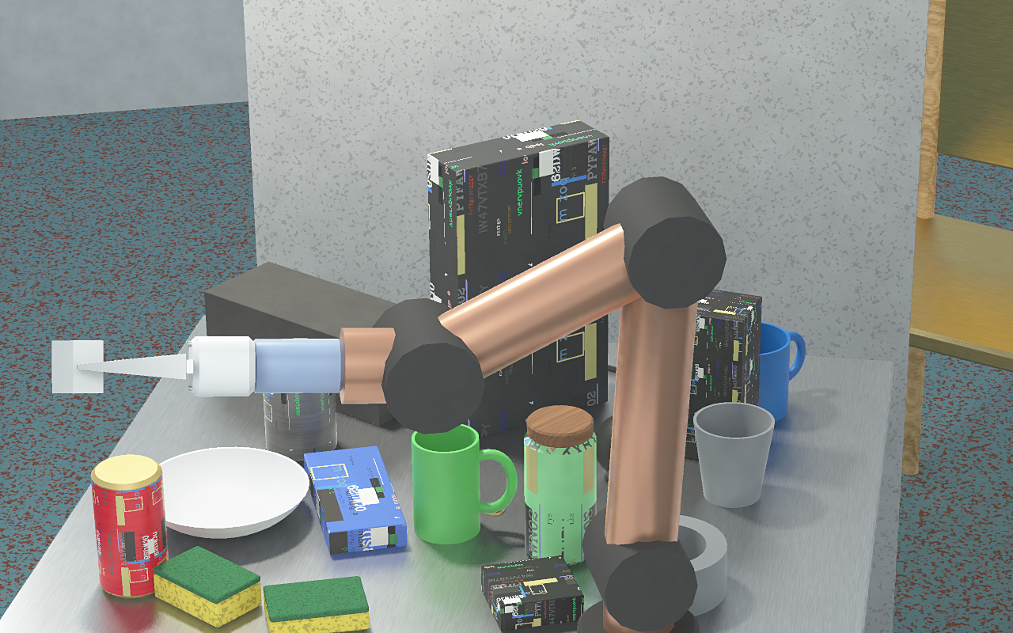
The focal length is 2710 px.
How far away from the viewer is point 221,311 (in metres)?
2.96

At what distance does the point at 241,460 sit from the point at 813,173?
84.5 cm

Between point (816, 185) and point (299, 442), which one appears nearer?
point (299, 442)

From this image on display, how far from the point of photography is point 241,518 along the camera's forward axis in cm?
267.3

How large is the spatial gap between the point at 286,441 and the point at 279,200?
632 mm

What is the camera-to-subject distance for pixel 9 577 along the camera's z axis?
4209 mm

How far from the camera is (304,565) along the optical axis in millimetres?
2596

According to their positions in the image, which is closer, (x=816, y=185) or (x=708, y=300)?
(x=708, y=300)

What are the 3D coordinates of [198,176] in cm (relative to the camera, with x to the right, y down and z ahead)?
(-65.2, -29.7, 573.3)

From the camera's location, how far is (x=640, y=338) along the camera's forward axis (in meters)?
2.28

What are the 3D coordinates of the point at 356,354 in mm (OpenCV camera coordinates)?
(-123, 31, 2223)

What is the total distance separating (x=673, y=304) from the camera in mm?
2250

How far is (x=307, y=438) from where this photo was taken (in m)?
2.77

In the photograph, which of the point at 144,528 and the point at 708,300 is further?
the point at 708,300

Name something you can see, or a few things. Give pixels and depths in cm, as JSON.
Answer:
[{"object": "can", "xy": [129, 524], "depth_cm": 250.5}, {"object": "box", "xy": [532, 593], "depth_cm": 249.2}]

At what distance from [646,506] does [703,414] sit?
37.6 cm

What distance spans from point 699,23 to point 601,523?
3.031 ft

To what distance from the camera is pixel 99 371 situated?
2186 millimetres
